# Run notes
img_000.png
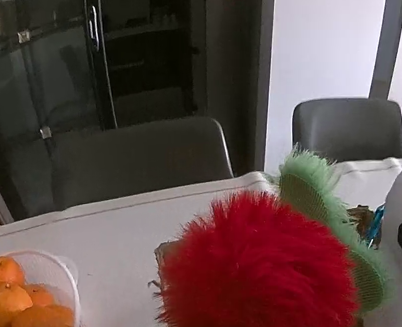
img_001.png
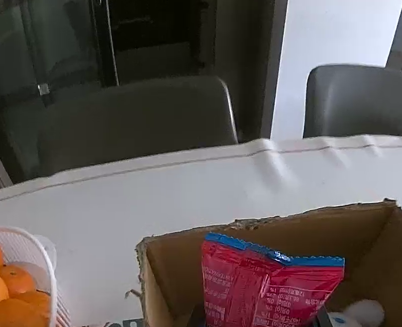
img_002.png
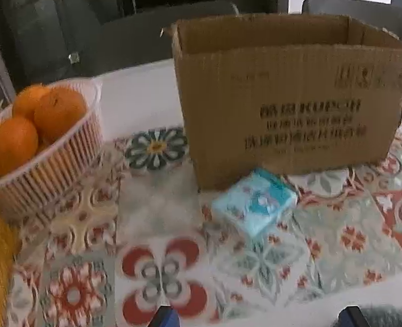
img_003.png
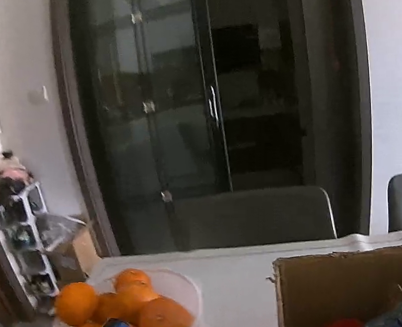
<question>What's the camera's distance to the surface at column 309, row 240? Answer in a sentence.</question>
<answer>The surface at column 309, row 240 sits about 67.5 cm away.</answer>
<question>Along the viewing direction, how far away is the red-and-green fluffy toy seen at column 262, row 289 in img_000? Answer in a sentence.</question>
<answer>The red-and-green fluffy toy seen at column 262, row 289 in img_000 sits about 7.1 cm away.</answer>
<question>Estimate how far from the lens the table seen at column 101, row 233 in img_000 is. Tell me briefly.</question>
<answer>Around 52.3 cm.</answer>
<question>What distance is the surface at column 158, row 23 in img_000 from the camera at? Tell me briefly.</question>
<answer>Close to 142.1 cm.</answer>
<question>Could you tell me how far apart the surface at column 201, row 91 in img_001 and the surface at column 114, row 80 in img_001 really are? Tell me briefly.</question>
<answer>About 98.7 cm apart.</answer>
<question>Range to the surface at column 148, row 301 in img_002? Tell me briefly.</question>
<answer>Close to 24.7 cm.</answer>
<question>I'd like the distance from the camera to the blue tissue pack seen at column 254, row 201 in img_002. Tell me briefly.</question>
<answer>27.8 cm from the camera.</answer>
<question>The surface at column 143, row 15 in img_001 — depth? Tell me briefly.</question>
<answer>Roughly 276.7 cm from the viewpoint.</answer>
